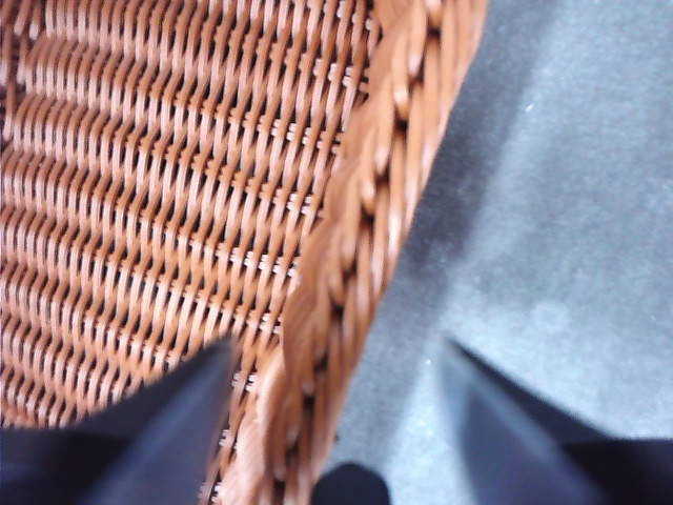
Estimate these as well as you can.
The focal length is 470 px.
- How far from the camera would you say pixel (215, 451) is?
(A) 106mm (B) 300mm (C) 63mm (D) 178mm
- A
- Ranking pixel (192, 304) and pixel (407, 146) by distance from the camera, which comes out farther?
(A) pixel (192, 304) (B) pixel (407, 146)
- A
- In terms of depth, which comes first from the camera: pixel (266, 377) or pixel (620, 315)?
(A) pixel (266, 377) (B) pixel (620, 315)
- B
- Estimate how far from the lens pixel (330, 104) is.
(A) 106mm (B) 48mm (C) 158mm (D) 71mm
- C
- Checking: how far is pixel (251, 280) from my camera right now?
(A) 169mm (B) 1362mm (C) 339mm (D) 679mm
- A
